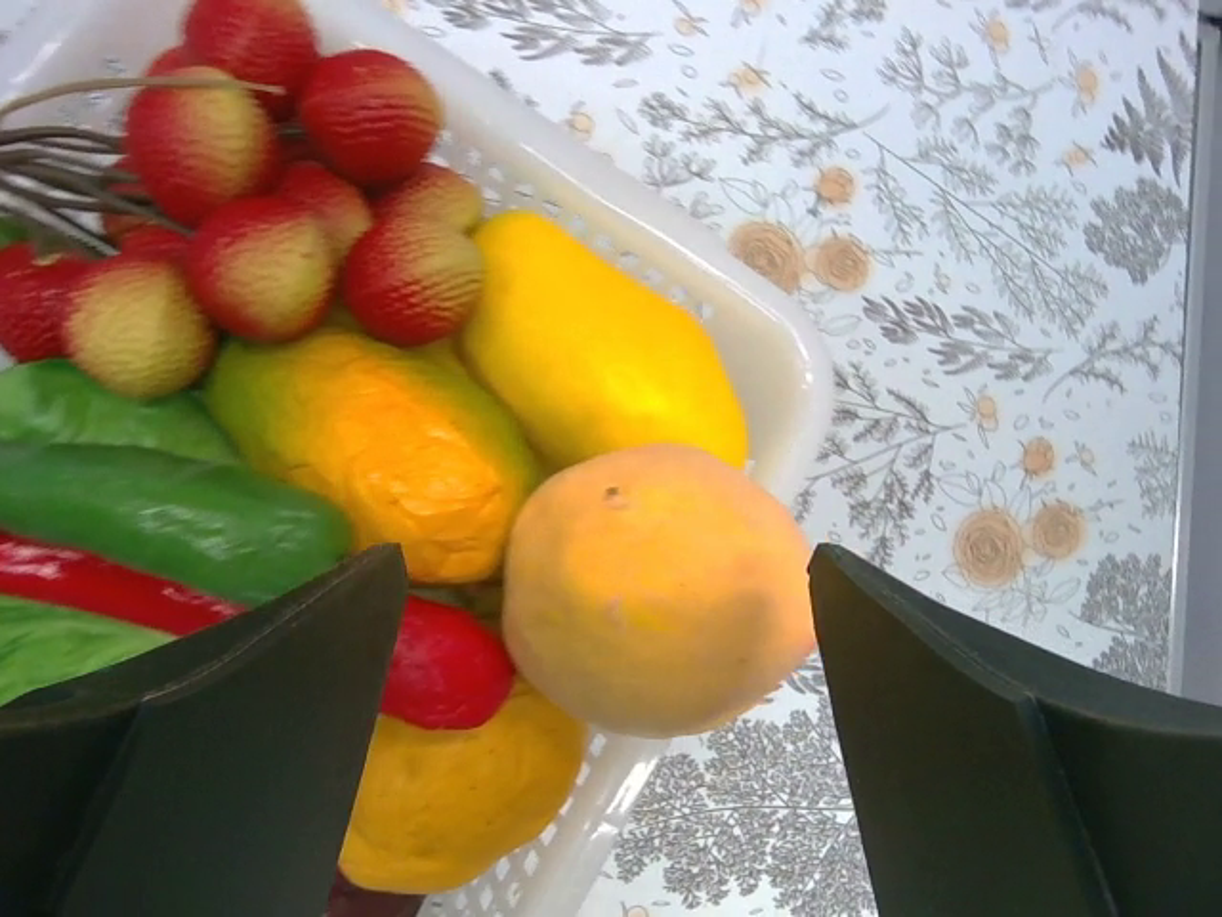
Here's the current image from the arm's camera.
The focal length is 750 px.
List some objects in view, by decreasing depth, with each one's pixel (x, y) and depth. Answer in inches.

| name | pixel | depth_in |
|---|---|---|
| white plastic basket | [779, 365] | 9.8 |
| yellow lemon | [590, 360] | 8.7 |
| green cucumber | [41, 644] | 8.3 |
| red lychee bunch | [275, 180] | 8.1 |
| green cucumber | [50, 400] | 7.8 |
| orange green mango | [419, 457] | 7.5 |
| red chili pepper | [447, 671] | 7.3 |
| green cucumber | [224, 532] | 6.6 |

